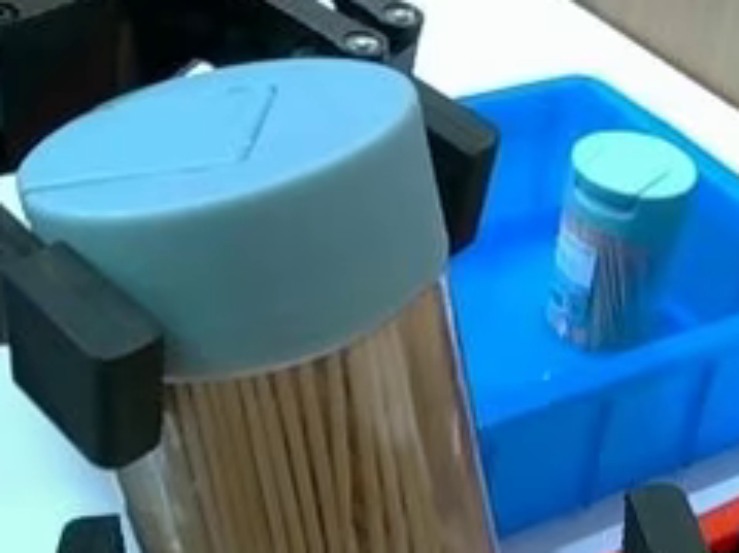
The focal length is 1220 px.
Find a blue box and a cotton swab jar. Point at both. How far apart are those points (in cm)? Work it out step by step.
Blue box: at (576, 430), depth ≈ 39.9 cm
Cotton swab jar: at (307, 511), depth ≈ 14.0 cm
Difference across the image ≈ 9.4 cm
Depth difference = 39.9 - 14.0 = 25.9 cm
Straight-line distance = sqrt(difference across the image^2 + depth difference^2) = sqrt(9.4^2 + 25.9^2) = 27.6 cm
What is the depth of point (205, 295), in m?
0.130
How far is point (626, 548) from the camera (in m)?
0.157
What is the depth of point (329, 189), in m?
0.131
